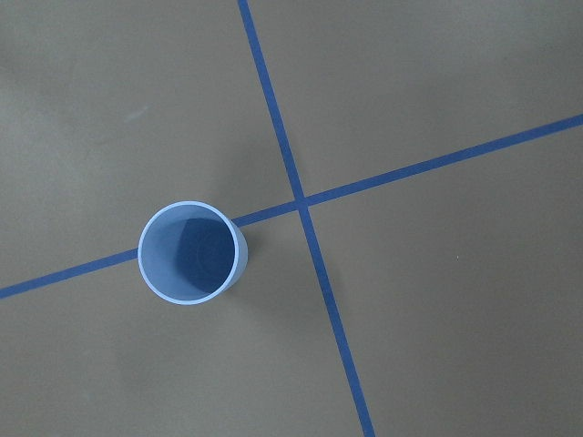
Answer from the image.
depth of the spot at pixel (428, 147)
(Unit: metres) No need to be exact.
0.42

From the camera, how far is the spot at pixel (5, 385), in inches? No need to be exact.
17

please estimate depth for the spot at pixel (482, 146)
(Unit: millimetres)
419

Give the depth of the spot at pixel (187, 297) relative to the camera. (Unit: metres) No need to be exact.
0.34

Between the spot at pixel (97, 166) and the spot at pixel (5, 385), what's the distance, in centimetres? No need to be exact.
25

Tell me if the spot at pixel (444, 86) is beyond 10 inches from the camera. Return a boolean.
True

